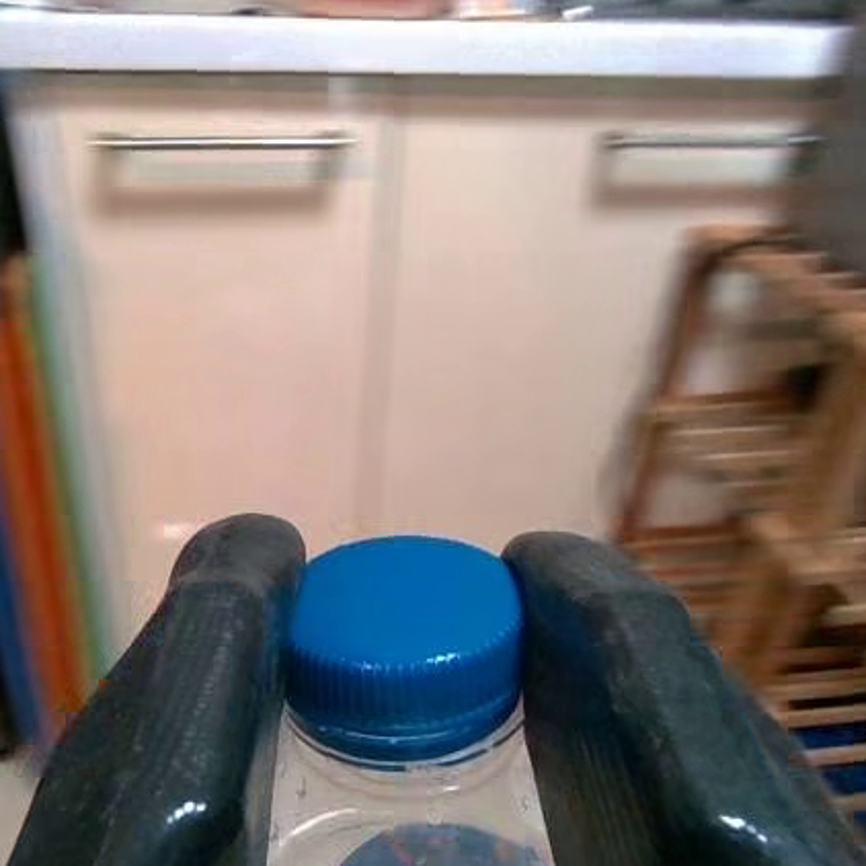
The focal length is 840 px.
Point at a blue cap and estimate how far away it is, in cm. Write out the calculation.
Position in the image: (403, 657)
Opposite edges: (292, 644), (518, 652)
Apparent size = √((518 − 292)² + (652 − 644)²) = 226 px
True size ≈ 2.3 cm
Depth = focal length × true size / apparent size = 840 × 2.3 / 226 = 8.5 cm
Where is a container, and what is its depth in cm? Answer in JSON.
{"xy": [431, 719], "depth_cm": 8.2}
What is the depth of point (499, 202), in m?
0.722
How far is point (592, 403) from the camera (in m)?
0.858
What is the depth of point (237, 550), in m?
0.089
